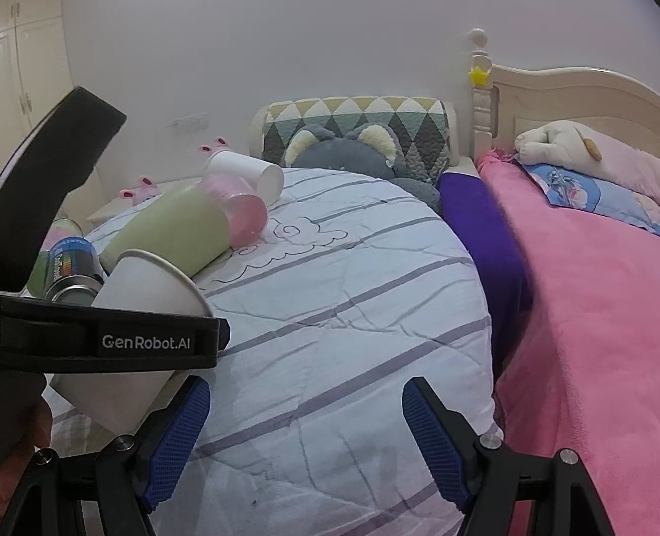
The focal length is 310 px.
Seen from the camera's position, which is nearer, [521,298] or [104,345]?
[104,345]

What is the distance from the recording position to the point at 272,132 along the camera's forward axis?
103.2 centimetres

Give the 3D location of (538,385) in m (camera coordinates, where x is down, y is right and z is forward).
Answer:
(0.166, 0.323, 0.364)

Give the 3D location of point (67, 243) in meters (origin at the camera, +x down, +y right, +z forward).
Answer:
(-0.032, -0.248, 0.215)

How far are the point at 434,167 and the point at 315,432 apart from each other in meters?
0.940

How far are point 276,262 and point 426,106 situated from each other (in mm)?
941

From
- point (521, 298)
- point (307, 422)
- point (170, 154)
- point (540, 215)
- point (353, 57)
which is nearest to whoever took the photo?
point (307, 422)

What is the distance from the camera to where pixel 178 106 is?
4.017 ft

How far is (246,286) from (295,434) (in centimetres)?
12.8

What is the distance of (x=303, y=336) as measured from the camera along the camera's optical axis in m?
0.176

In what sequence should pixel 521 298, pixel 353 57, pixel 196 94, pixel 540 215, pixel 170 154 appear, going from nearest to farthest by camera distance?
pixel 521 298, pixel 540 215, pixel 353 57, pixel 196 94, pixel 170 154

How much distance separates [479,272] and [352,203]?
28.3 cm

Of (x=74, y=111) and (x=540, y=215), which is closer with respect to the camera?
(x=74, y=111)

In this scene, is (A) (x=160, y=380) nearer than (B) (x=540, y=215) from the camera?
Yes

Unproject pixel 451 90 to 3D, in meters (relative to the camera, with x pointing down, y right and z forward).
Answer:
(-0.657, 0.452, 0.931)

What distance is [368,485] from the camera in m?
0.103

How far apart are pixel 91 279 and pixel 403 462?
0.777 ft

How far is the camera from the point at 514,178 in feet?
2.689

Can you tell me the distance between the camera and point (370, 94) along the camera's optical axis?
102.9cm

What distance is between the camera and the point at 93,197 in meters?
1.582

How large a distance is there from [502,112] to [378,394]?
3.805 feet

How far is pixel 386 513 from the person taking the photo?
9.7 centimetres

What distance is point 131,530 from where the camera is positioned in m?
0.034
